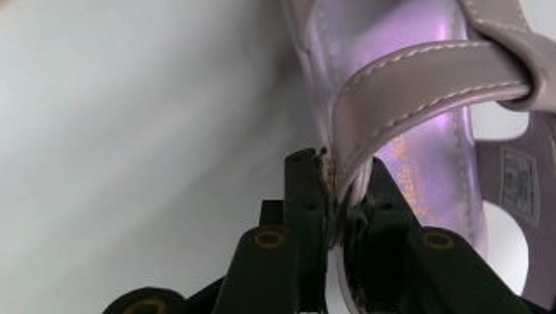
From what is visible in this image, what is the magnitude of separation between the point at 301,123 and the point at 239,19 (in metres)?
0.05

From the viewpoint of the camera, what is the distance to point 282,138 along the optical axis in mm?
161

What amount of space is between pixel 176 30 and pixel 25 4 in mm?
63

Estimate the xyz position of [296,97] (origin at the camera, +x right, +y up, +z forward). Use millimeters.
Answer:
(8, 26, 163)

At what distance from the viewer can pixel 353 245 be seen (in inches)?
3.34

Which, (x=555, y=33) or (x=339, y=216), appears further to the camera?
(x=555, y=33)

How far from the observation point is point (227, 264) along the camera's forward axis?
0.508 ft

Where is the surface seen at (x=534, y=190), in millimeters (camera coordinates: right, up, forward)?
(79, -10, 111)

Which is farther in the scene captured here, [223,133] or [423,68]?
[223,133]

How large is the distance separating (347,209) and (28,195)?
0.13 m

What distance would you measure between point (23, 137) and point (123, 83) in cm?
4.5

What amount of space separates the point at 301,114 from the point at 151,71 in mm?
66

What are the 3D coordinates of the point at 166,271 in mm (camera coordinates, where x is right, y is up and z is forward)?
(-45, -47, 153)

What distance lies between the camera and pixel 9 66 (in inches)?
6.27

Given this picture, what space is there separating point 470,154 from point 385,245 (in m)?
0.08

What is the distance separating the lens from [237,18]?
16.6 cm

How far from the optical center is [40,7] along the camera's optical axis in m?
0.16

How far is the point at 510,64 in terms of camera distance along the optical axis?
0.08 m

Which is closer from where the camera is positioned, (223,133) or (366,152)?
(366,152)

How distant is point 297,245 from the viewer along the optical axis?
7.1 centimetres

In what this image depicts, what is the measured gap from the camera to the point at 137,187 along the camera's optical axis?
156 millimetres
